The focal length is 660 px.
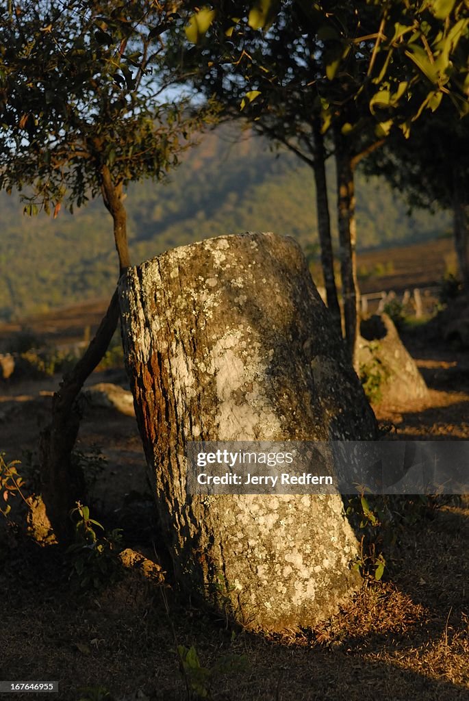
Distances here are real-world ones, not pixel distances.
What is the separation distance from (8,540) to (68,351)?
20572mm

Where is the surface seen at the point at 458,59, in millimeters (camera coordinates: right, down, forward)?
(1243, -1618, 3678)

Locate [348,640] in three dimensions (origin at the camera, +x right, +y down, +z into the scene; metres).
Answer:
(0.79, 2.02, 4.61)

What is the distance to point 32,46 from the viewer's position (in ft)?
18.4

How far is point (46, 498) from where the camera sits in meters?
6.18

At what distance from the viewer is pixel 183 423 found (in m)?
5.09

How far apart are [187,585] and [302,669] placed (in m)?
1.15

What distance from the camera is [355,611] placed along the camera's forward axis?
4875mm

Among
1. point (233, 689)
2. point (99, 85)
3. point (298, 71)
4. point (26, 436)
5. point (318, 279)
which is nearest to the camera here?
point (233, 689)

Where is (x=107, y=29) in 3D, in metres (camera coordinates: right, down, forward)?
(-1.17, -2.96, 6.10)

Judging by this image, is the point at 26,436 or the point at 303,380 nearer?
the point at 303,380

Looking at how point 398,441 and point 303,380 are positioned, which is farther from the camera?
point 398,441

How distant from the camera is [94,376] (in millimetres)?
19047

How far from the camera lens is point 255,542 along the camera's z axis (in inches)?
191

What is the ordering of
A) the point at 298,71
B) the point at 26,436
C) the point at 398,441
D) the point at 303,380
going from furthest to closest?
the point at 26,436 > the point at 298,71 > the point at 398,441 > the point at 303,380

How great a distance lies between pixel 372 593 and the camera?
16.5 ft

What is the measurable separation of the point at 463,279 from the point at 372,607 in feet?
55.6

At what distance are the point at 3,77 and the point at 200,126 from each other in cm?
332

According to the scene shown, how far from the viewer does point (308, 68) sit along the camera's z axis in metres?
10.3

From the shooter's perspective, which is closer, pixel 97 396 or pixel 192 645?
pixel 192 645

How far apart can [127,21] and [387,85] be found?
8.87ft

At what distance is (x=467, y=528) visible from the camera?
613cm

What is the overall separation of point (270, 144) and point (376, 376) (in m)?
4.77
